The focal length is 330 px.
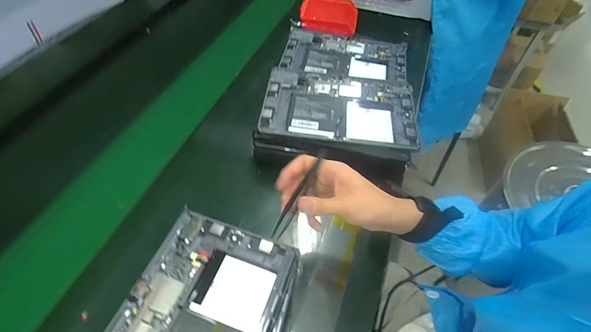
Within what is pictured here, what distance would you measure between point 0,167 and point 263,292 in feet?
1.86

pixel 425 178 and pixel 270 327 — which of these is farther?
pixel 425 178

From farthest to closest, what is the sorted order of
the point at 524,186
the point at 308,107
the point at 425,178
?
the point at 425,178 > the point at 524,186 > the point at 308,107

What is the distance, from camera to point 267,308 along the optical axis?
38.8 cm

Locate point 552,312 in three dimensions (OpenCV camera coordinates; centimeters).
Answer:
(20.5, 11.7, 25.9)

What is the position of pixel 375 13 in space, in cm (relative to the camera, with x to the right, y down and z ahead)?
(24.0, -45.7, 97.6)

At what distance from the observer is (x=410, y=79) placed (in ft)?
3.21

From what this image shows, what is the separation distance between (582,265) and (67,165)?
2.611 ft

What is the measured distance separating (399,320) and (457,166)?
1.30 metres

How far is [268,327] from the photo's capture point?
37.9 cm

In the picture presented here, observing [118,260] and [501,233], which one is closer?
[501,233]

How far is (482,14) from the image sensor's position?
0.92 metres

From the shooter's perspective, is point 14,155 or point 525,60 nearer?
point 14,155

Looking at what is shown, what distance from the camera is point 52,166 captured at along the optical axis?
643mm

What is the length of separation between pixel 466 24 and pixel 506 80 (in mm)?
1316

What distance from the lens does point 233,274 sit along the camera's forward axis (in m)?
0.41

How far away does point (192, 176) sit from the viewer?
564mm

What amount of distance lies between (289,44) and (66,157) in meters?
0.51

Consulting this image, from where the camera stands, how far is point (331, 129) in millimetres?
517

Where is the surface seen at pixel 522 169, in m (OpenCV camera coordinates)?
(0.675, 0.012, 0.969)

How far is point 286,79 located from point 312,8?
1.315 feet

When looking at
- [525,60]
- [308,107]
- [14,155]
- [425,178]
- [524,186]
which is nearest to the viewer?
[308,107]

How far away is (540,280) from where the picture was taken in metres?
0.29
